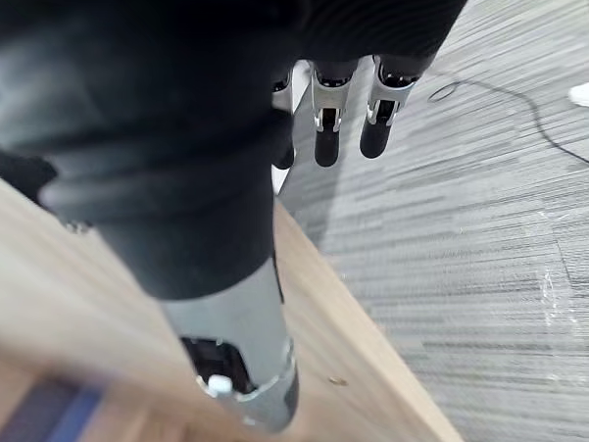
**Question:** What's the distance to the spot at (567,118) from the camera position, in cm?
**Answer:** Roughly 102.6 cm.

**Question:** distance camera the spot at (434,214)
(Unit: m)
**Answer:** Maybe 1.057 m.

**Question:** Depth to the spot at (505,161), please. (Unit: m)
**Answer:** It's roughly 1.053 m from the lens.

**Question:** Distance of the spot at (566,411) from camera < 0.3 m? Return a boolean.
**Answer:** False

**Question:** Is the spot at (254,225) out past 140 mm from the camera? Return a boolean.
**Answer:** False

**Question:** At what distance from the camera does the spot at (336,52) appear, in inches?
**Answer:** Looks like 2.6 in.

